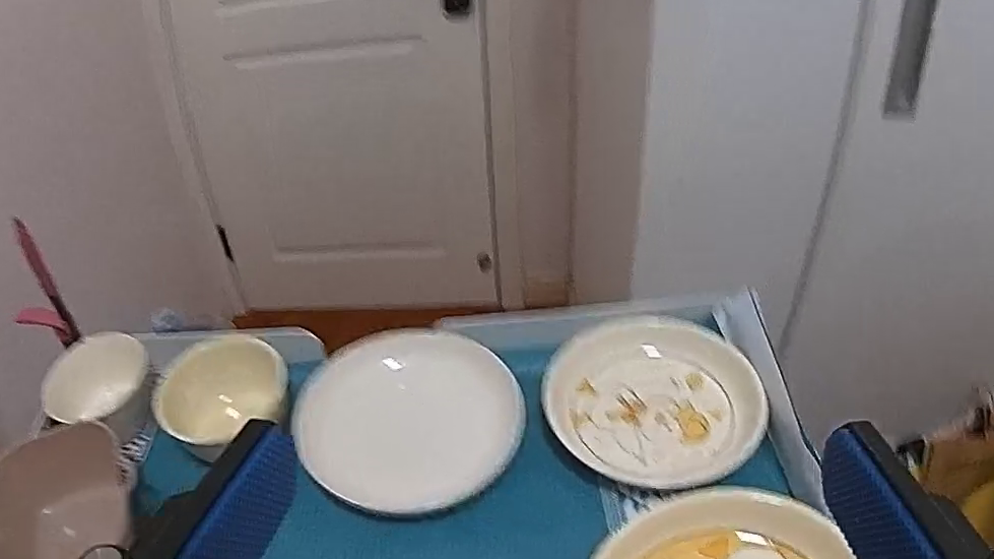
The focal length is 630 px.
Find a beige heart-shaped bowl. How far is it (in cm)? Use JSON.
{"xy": [52, 496], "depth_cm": 38.6}
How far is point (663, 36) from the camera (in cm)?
55.6
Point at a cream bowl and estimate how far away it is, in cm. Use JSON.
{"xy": [217, 396], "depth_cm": 49.9}
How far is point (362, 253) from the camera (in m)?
1.699
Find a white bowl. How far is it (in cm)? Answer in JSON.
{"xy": [91, 378], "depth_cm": 48.5}
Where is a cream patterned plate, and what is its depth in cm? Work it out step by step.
Position in the image: (652, 401)
Edges: (541, 387), (769, 420)
Size in pixels = √((769 - 541)² + (420 - 387)²) = 230 px
Real size ≈ 19.1 cm
Distance from the camera = focal length · real size / size in pixels = 630 · 19.1 / 230 = 52.3 cm
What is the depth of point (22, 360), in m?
0.840
